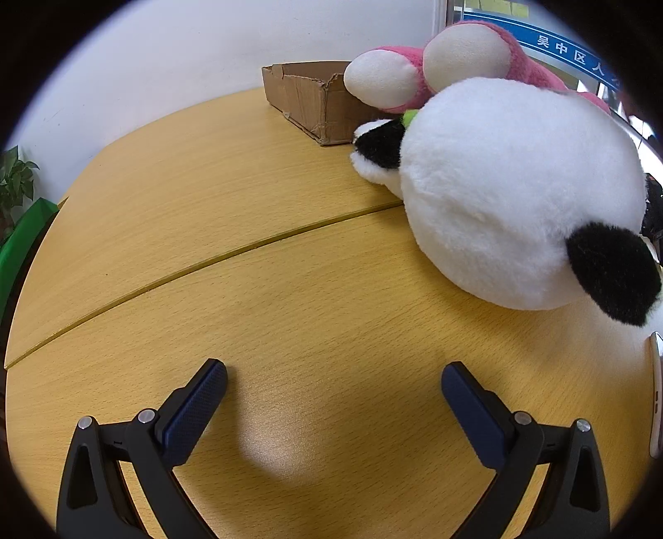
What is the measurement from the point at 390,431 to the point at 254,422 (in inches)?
2.55

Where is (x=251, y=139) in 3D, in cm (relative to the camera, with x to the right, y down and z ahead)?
(-10.6, -18.8, 29.4)

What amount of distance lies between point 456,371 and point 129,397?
173 mm

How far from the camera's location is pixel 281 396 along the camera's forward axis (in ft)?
0.37

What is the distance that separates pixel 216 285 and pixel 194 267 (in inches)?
1.12

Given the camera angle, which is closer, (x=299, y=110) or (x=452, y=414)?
(x=452, y=414)

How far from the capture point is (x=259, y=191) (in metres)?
0.21

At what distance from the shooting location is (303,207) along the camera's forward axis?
0.643 ft

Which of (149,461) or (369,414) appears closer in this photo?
(149,461)

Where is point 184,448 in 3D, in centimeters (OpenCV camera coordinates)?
(-5.0, 5.8, 6.2)

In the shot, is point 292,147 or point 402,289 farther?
point 292,147

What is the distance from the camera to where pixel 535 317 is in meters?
0.13

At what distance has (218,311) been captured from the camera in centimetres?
14.0

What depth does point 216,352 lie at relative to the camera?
0.411 feet

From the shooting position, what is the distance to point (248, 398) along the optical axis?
11.2cm

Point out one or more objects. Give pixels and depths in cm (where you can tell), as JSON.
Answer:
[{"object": "open cardboard box", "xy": [314, 103], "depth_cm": 23.8}, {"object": "pink plush", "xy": [456, 62]}, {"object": "panda plush", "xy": [518, 195]}]

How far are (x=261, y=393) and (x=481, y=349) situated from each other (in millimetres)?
122

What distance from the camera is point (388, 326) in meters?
0.14
